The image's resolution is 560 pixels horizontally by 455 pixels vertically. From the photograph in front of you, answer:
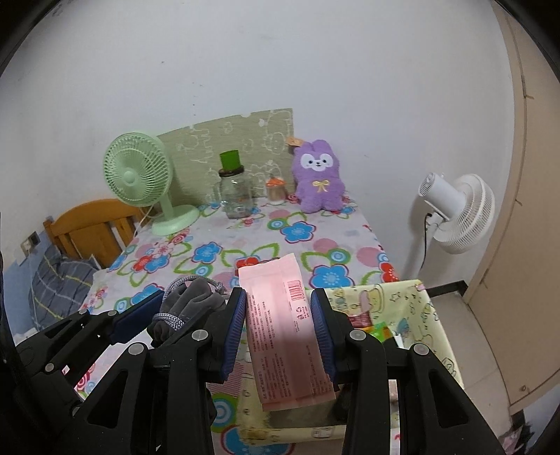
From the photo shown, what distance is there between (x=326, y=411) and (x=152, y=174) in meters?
0.575

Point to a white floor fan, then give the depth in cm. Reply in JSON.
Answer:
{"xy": [455, 214], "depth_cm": 50.9}

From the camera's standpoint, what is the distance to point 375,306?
228mm

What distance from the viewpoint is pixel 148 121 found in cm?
55.4

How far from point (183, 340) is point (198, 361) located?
0.45 inches

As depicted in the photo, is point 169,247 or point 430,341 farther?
point 169,247

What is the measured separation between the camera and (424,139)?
568 mm

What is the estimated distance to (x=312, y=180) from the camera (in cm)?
55.4

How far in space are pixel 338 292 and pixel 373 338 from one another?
0.504 feet

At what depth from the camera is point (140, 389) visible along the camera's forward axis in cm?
4.7

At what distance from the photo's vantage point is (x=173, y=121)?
0.565m

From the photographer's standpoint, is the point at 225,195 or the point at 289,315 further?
the point at 225,195

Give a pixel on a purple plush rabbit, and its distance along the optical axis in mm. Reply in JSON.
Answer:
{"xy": [316, 182], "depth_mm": 550}

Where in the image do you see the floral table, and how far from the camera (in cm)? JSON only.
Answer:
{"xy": [266, 241], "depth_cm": 49.3}

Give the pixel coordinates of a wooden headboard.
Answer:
(91,224)

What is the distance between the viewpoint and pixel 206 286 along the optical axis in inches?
5.64

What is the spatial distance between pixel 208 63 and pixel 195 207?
0.478 metres

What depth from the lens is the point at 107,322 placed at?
9.6 centimetres

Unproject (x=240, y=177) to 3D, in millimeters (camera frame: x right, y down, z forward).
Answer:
(-100, -164, 548)

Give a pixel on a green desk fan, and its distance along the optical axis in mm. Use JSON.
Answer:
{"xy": [140, 182], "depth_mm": 449}

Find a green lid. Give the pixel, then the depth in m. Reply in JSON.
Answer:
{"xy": [230, 160], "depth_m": 0.524}

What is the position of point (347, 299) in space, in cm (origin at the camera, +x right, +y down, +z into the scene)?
(7.7, 6.6, 22.6)

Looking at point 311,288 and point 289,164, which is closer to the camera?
point 311,288
